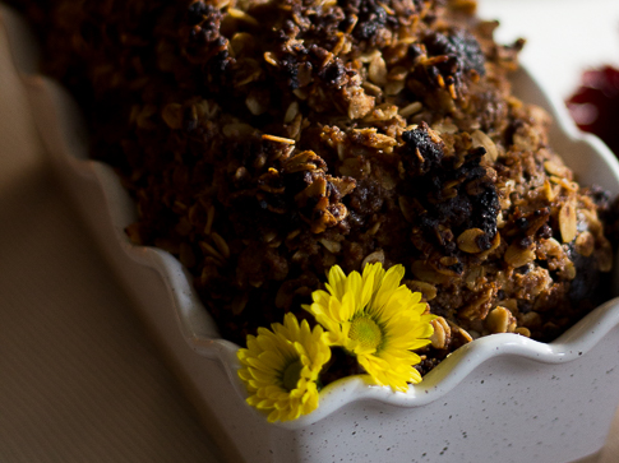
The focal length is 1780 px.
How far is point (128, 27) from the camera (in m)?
0.592
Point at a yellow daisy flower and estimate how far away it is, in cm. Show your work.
Pixel: (375, 322)
Endpoints: (332, 267), (419, 379)
Apparent size = √((419 − 332)² + (379 − 267)²) = 142 px
Actual size ≈ 4.1 cm
Depth = focal length × actual size ÷ apparent size = 1780 × 4.1 ÷ 142 = 51.4 cm
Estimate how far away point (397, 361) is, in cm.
51.0
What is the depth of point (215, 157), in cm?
55.4
